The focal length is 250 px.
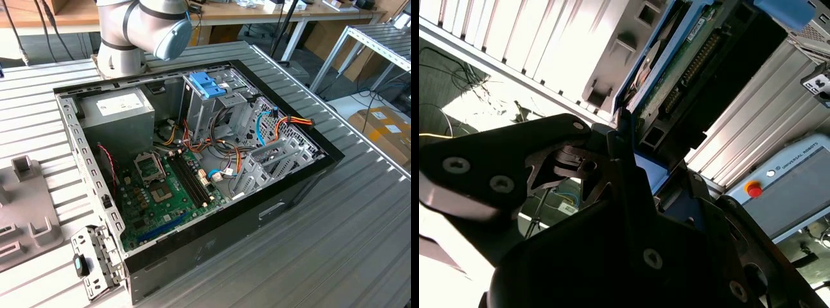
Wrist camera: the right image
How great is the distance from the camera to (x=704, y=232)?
9.1 centimetres

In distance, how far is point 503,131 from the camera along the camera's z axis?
8.7cm

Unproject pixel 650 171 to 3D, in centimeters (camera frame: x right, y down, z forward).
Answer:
(1.4, 1.0, 13.0)

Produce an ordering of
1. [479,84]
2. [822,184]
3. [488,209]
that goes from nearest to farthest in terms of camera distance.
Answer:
[488,209]
[822,184]
[479,84]

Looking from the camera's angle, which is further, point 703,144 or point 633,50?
point 703,144

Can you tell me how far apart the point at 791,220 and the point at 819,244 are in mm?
1748

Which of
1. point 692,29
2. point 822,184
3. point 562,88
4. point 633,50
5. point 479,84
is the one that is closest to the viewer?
point 692,29

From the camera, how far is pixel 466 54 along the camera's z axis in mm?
478

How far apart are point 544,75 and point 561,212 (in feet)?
4.90

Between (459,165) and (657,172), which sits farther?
(657,172)

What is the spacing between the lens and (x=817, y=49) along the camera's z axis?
36.2 centimetres

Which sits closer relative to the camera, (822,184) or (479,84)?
(822,184)

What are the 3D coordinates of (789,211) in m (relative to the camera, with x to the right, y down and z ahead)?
(0.400, 0.143, 0.605)

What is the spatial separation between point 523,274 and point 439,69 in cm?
168.0

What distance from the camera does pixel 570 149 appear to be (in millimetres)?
105

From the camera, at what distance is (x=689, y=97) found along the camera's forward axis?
0.380ft

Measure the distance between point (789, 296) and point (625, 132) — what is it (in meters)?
0.09

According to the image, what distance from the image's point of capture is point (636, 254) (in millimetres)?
67

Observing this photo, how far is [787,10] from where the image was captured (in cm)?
9.7

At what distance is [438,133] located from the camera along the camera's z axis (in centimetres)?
155.3

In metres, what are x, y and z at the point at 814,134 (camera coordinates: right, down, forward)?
(0.381, -0.037, 0.502)

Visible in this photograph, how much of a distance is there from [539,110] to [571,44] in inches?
42.09

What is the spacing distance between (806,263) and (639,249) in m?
2.52
